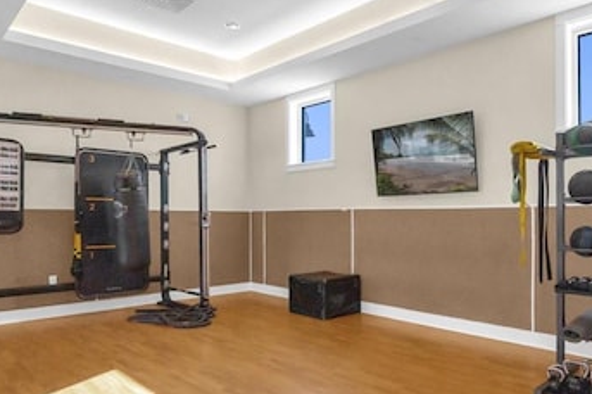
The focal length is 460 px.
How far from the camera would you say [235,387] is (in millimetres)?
3326

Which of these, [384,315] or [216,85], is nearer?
[384,315]

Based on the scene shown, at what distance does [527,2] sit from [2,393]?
482 cm

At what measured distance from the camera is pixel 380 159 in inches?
213

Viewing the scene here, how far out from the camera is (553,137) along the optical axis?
373 cm

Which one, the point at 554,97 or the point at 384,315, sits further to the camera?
the point at 384,315

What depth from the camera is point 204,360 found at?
13.2 feet

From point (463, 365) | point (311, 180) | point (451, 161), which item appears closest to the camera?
point (463, 365)

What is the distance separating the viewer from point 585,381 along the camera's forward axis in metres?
2.59

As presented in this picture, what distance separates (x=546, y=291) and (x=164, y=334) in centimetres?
375

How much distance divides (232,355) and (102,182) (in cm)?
289

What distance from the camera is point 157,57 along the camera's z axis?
21.1ft

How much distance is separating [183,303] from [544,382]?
4718mm

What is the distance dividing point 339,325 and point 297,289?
2.91 feet

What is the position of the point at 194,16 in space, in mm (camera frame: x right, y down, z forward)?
(-1061, -2007, 5609)

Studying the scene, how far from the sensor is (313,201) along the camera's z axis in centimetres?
658

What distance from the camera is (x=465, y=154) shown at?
4.47 m

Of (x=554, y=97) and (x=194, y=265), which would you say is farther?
(x=194, y=265)

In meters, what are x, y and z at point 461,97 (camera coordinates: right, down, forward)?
(1.73, -1.03, 4.59)

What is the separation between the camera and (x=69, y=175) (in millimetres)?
6339

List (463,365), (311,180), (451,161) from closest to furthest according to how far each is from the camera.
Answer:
1. (463,365)
2. (451,161)
3. (311,180)

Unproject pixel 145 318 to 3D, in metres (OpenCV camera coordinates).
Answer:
(-1.61, 1.38, 5.65)

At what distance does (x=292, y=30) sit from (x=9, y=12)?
2.69 m
